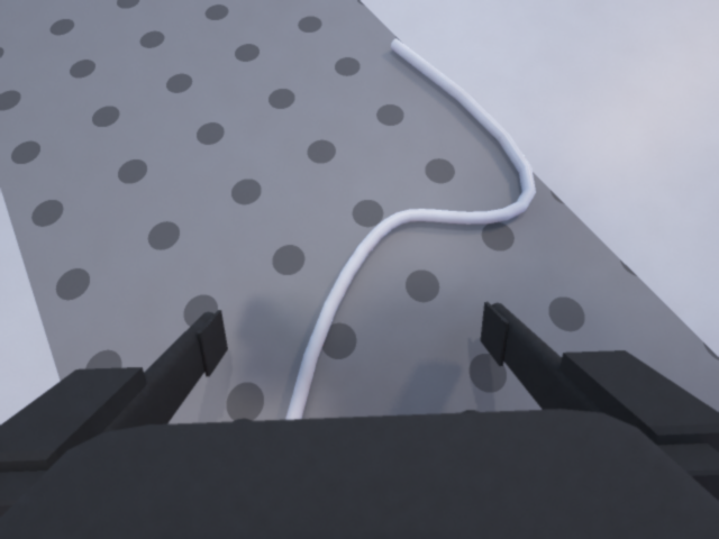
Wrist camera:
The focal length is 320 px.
Input: Estimate the real-world distance between point <653, 235> and point <710, 246>. Use inches.
Output: approx. 1.0 in
Input: What's the 3D distance point <66, 311> to point <362, 94> in inches?
Output: approx. 7.2 in
Input: What depth does the camera see point <710, 246> at in inches?
Output: approx. 5.8 in
